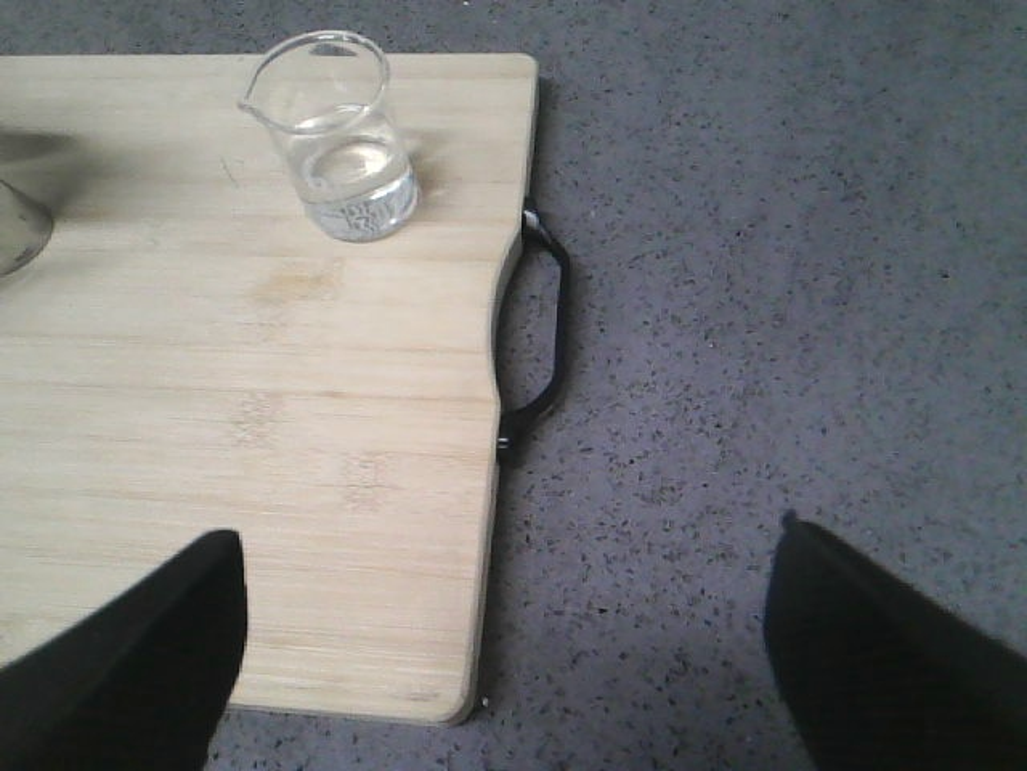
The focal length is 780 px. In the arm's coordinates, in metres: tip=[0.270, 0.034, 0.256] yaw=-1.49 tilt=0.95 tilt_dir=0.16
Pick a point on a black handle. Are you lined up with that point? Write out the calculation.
Black handle: pixel (515, 421)
Going straight down, the gripper lands at: (577, 736)
Error right in the picture ≈ -0.014 m
Error up in the picture ≈ 0.096 m
Picture right, in the arm's axes = (cos(yaw), sin(yaw)) = (cos(-1.49), sin(-1.49)) = (0.081, -0.997)
Picture up, in the arm's axes = (-sin(yaw), cos(yaw)) = (0.997, 0.081)
Move = error right × picture right + error up × picture up = -0.014 × (0.081, -0.997) + 0.096 × (0.997, 0.081) = (0.095, 0.022) m
Goal = tip + move = (0.270, 0.034) + (0.095, 0.022) = (0.365, 0.056) m
Distance to move = √(0.095² + 0.022²) = 0.098 m
Lined up (within 0.02 m)? 0.098 ≥ 0.02, so no
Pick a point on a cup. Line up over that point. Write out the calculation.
Cup: pixel (318, 132)
Going straight down, the gripper lands at: (577, 736)
Error right in the picture ≈ -0.070 m
Error up in the picture ≈ 0.174 m
Picture right, in the arm's axes = (cos(yaw), sin(yaw)) = (cos(-1.49), sin(-1.49)) = (0.081, -0.997)
Picture up, in the arm's axes = (-sin(yaw), cos(yaw)) = (0.997, 0.081)
Move = error right × picture right + error up × picture up = -0.070 × (0.081, -0.997) + 0.174 × (0.997, 0.081) = (0.168, 0.084) m
Goal = tip + move = (0.270, 0.034) + (0.168, 0.084) = (0.438, 0.118) m
Distance to move = √(0.168² + 0.084²) = 0.188 m
Lined up already (within 0.02 m)? 0.188 ≥ 0.02, so no
